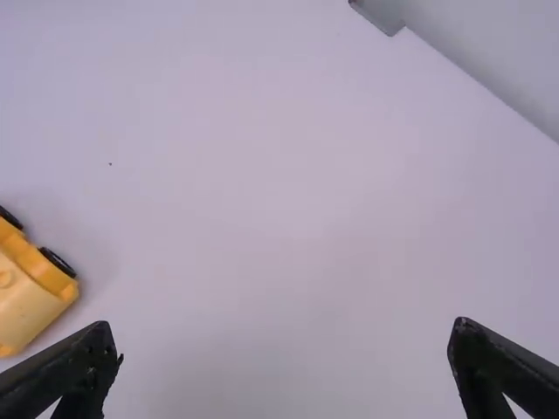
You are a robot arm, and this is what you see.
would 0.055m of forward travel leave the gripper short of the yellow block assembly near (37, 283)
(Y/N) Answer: Y
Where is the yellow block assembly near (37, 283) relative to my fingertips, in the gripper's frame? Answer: left 135mm, down 44mm, forward 81mm
